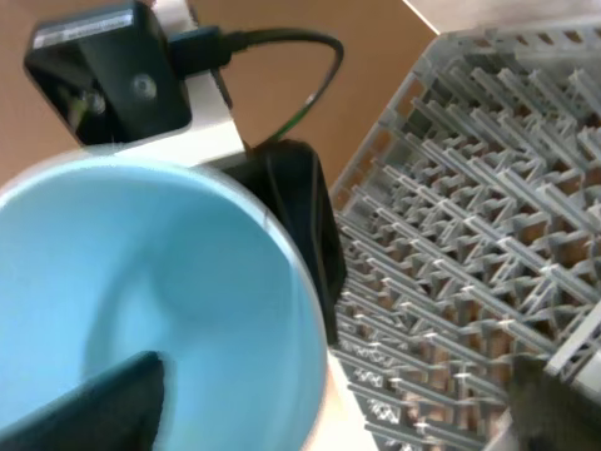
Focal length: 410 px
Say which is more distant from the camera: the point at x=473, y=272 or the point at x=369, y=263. The point at x=369, y=263, I'd say.
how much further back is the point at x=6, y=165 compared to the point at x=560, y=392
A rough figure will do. 66cm more distance.
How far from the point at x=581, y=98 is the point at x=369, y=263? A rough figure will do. Around 31cm.
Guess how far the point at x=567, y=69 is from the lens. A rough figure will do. Looks like 44cm.
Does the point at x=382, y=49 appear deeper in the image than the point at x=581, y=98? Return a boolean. True
